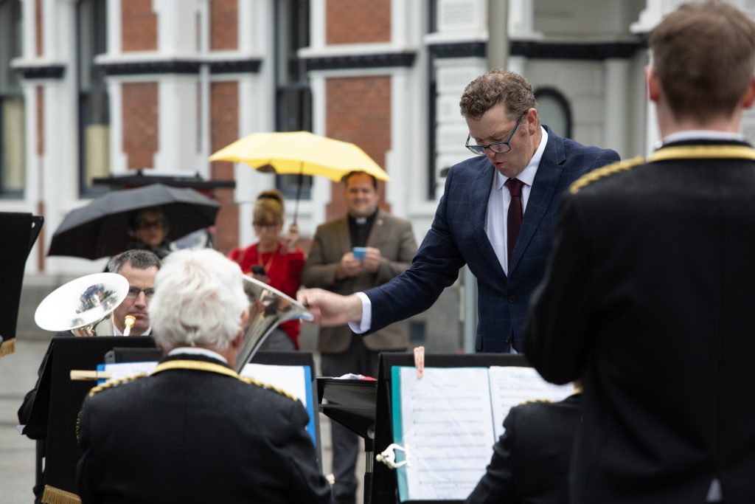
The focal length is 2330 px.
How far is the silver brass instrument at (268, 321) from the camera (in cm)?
647.7
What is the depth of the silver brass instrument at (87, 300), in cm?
936.7
